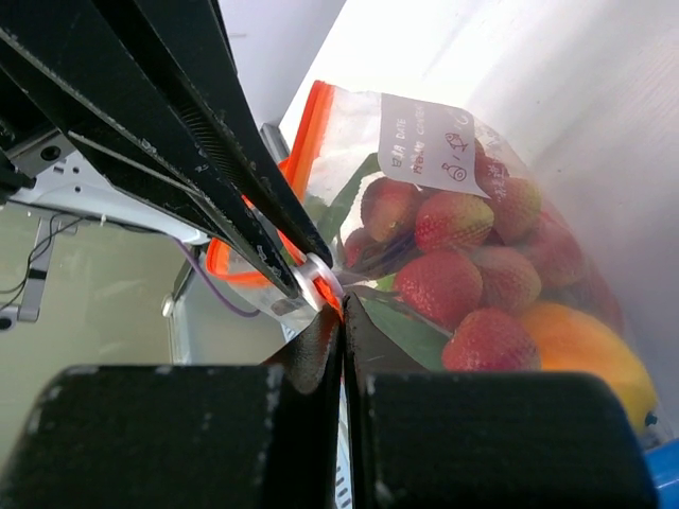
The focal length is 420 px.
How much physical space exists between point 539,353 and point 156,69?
0.196m

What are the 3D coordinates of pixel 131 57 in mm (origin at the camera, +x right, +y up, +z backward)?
(-49, 46, -94)

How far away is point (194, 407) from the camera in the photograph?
33 mm

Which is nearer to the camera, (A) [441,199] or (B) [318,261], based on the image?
(B) [318,261]

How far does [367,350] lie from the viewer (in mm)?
96

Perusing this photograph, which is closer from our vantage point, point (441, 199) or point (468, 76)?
point (441, 199)

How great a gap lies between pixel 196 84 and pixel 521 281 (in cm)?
18.8

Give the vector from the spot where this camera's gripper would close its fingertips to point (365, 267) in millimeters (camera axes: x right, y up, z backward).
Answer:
(12, 12, -62)

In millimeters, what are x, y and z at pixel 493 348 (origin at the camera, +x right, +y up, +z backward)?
(70, -42, -193)

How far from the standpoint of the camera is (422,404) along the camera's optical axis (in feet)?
0.109

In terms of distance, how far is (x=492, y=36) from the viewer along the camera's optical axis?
0.416 metres

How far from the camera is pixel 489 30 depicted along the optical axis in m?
0.420

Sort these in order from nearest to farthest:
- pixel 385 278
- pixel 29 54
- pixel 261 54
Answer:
pixel 29 54 → pixel 385 278 → pixel 261 54

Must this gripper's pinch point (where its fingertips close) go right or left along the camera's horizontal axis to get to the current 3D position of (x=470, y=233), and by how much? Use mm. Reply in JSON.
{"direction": "right", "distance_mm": 69}

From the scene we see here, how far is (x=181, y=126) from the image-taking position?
104 millimetres

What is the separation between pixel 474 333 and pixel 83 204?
40.9 centimetres

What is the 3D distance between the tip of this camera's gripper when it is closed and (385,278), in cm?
6.8

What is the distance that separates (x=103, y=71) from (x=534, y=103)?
1.197 feet

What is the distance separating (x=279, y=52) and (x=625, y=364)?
0.711m

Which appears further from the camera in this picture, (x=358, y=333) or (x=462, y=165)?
(x=462, y=165)

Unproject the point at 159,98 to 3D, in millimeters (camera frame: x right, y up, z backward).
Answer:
(-45, 39, -99)

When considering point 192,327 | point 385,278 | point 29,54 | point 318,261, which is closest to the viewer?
point 29,54

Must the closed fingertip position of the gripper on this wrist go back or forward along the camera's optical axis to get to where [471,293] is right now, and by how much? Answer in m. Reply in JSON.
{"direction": "forward", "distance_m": 0.060}

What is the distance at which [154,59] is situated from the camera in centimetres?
9.9

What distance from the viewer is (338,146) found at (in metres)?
0.218

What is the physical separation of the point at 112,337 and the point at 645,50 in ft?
6.509

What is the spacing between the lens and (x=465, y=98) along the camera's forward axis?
16.94 inches
